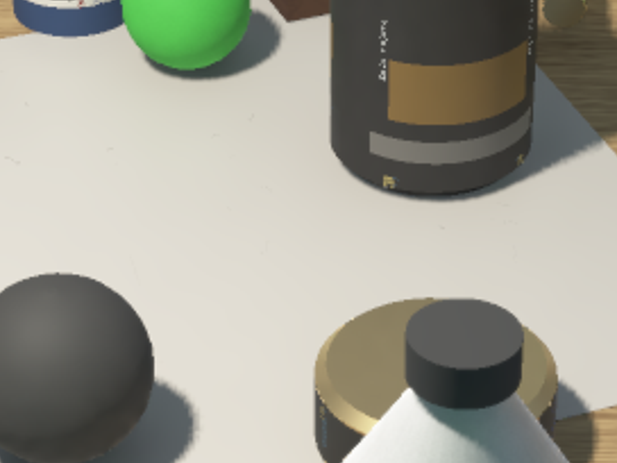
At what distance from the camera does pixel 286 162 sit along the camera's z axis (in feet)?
3.393

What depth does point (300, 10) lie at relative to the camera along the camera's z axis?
44.48 inches

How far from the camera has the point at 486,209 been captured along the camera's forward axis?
1.004 meters

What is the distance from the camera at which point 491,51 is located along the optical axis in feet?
3.192

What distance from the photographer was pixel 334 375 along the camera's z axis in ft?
2.810

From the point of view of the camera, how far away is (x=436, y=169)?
3.272 feet

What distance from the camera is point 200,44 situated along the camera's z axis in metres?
1.068

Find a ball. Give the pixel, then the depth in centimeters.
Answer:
[187, 3], 106.0 centimeters

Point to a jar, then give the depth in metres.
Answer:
[434,17], 0.958 metres
